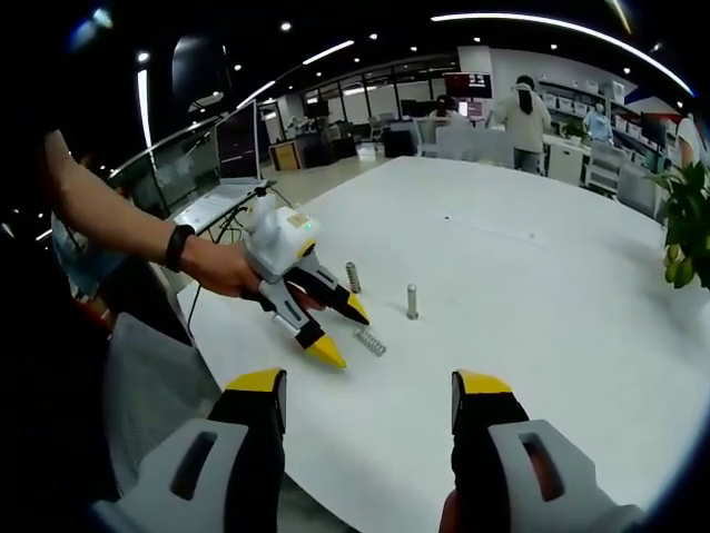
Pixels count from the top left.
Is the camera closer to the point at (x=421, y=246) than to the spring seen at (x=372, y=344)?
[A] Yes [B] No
B

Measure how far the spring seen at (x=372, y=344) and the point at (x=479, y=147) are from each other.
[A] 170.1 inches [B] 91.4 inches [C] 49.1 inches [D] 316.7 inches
C

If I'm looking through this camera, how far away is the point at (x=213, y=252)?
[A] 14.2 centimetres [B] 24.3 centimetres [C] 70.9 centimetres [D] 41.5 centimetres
B

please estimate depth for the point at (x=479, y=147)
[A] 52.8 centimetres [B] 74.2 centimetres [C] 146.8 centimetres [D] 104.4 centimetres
D

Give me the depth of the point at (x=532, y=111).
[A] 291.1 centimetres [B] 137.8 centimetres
B

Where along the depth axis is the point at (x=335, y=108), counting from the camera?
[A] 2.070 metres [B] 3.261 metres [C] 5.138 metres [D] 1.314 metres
C

